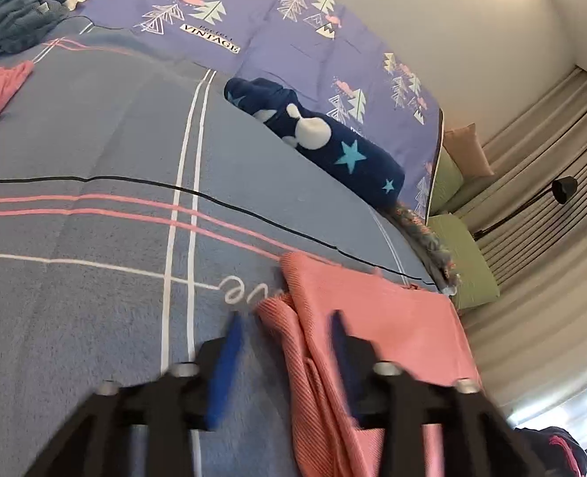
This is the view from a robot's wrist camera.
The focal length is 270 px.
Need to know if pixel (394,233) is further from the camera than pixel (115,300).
yes
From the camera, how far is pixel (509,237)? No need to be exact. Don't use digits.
forty-six inches
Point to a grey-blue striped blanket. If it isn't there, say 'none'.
(91,294)
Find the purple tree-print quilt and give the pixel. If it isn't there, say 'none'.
(291,28)
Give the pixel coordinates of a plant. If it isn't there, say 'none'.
none
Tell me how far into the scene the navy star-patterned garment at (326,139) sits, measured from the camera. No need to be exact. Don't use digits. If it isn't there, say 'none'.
seventeen inches
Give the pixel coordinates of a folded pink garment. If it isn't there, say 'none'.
(378,329)
